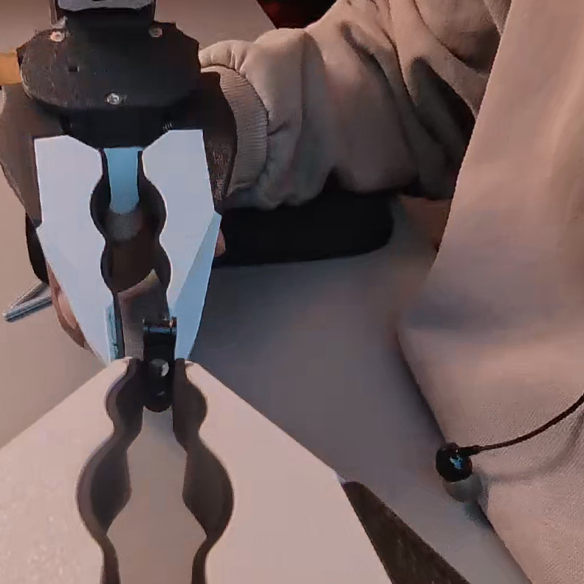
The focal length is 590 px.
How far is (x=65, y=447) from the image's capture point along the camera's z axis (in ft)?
0.307

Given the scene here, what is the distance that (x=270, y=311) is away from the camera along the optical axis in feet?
1.111

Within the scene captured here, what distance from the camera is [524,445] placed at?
225 millimetres

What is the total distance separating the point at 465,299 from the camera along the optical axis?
0.282 m

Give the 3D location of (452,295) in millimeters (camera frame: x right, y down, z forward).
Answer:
(66, 7, 289)

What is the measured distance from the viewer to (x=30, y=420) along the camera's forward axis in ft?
0.794

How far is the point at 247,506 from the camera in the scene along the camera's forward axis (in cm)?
8.7

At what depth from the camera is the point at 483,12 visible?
375 millimetres

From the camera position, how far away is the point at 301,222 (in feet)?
1.293

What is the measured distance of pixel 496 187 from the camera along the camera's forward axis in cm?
29.1
